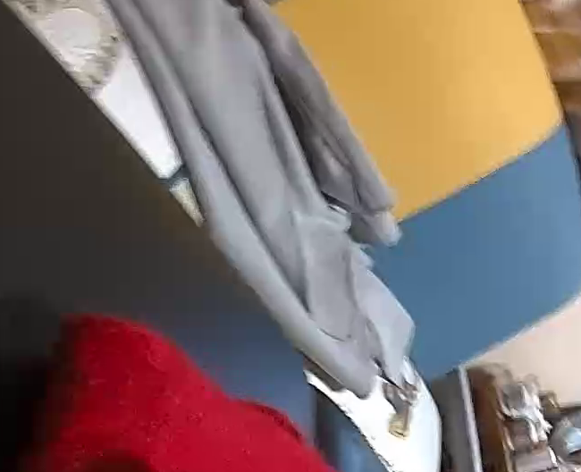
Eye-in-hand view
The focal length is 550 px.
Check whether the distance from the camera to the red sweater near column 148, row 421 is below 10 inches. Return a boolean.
True

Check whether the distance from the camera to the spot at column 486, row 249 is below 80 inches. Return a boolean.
True

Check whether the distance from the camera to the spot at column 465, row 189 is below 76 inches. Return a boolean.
True

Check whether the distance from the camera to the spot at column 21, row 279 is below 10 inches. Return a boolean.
True

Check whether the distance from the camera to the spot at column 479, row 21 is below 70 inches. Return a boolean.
True

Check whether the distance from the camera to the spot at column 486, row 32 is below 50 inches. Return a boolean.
True

